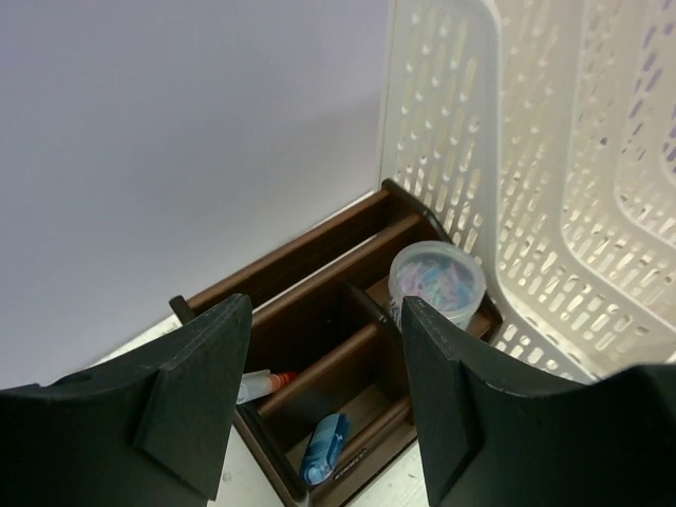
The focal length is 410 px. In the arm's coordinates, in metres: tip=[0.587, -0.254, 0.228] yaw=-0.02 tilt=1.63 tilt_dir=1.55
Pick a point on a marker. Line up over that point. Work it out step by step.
Marker: at (330, 437)
Spot straight below the gripper: (336, 445)
Offset right in the image ≈ -0.004 m
Offset up in the image ≈ 0.007 m
Image right, in the arm's axes = (cos(yaw), sin(yaw)) = (cos(-0.02), sin(-0.02)) = (1.000, -0.020)
Image up, in the arm's axes = (-sin(yaw), cos(yaw)) = (0.020, 1.000)
Move = offset right · image right + offset up · image up = -0.004 · (1.000, -0.020) + 0.007 · (0.020, 1.000) = (-0.004, 0.007) m
New position = tip + move = (0.587, -0.254) + (-0.004, 0.007) = (0.583, -0.247) m
Distance to move = √((-0.004)² + 0.007²) = 0.008 m
Lined up before moving (within 0.02 m)? 0.008 < 0.02, so yes
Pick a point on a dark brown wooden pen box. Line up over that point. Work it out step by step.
Dark brown wooden pen box: at (330, 332)
Spot straight below the gripper: (336, 445)
Offset right in the image ≈ -0.005 m
Offset up in the image ≈ 0.080 m
Image right, in the arm's axes = (cos(yaw), sin(yaw)) = (cos(-0.02), sin(-0.02)) = (1.000, -0.020)
Image up, in the arm's axes = (-sin(yaw), cos(yaw)) = (0.020, 1.000)
Move = offset right · image right + offset up · image up = -0.005 · (1.000, -0.020) + 0.080 · (0.020, 1.000) = (-0.003, 0.080) m
New position = tip + move = (0.587, -0.254) + (-0.003, 0.080) = (0.584, -0.174) m
Distance to move = √((-0.003)² + 0.080²) = 0.080 m
Lined up before moving (within 0.02 m)? 0.080 ≥ 0.02, so no
